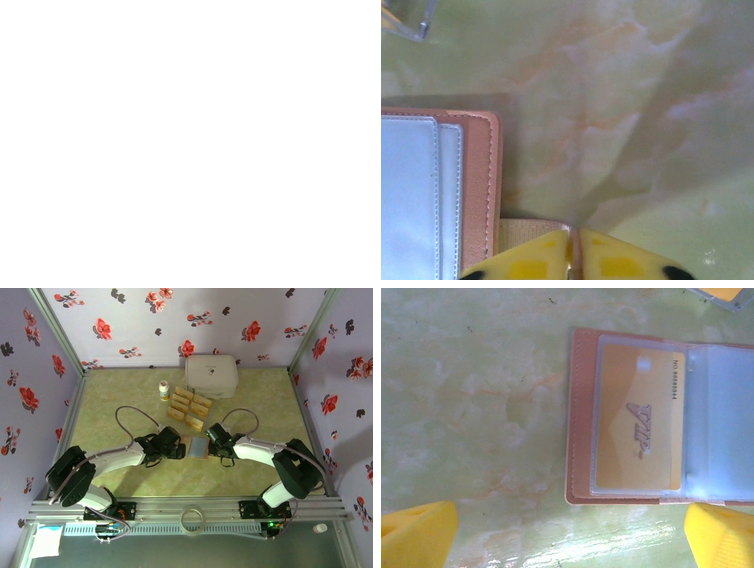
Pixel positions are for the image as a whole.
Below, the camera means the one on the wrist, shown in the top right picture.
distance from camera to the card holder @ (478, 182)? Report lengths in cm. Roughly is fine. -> around 10 cm
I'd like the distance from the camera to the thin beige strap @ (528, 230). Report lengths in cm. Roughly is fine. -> around 10 cm
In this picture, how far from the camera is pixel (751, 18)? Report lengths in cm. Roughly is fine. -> around 8 cm
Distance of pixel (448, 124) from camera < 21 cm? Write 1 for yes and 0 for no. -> 1
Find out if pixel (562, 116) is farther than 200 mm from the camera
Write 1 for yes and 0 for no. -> 0
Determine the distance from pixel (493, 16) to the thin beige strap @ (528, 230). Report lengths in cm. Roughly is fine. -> around 9 cm
